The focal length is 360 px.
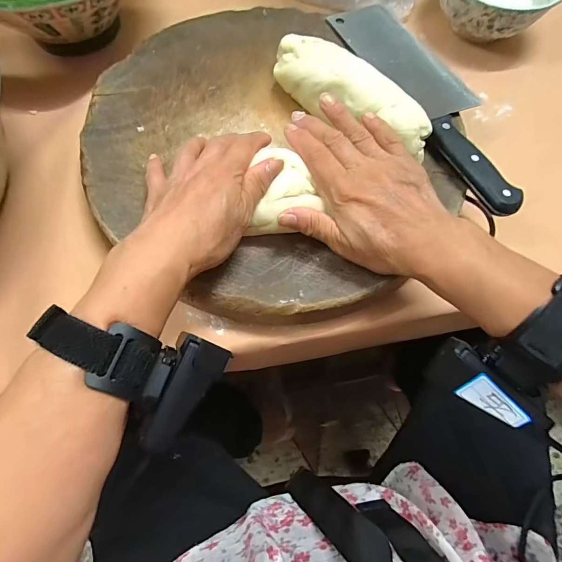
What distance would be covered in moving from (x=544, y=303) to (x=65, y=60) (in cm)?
54.0

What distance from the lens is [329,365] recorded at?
98.2 cm

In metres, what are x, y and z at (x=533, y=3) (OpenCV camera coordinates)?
(0.308, -0.337, 0.444)

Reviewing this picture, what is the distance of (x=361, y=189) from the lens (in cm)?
25.8

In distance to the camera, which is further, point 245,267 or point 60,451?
point 245,267

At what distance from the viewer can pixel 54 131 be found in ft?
1.250

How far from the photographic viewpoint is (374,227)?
0.254 metres

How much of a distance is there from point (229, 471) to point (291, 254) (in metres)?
0.305

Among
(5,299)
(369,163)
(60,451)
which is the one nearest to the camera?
(60,451)

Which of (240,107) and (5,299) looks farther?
(240,107)

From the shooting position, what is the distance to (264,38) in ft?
1.287

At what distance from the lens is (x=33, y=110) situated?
15.47 inches

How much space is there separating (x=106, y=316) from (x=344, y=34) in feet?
1.266

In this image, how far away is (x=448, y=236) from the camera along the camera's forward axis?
24.3cm

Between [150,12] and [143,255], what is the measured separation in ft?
1.355

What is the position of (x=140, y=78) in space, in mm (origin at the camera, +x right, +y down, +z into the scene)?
(-140, -202, 365)

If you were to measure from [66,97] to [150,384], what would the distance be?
0.371 m

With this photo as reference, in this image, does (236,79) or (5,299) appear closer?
(5,299)

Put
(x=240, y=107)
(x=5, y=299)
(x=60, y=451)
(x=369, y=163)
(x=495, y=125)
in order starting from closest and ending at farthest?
(x=60, y=451) → (x=369, y=163) → (x=5, y=299) → (x=240, y=107) → (x=495, y=125)

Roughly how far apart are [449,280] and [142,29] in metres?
0.477

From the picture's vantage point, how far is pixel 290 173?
274mm

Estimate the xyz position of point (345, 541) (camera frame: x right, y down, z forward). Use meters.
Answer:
(0.047, 0.190, 0.266)

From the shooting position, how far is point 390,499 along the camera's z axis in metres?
0.347
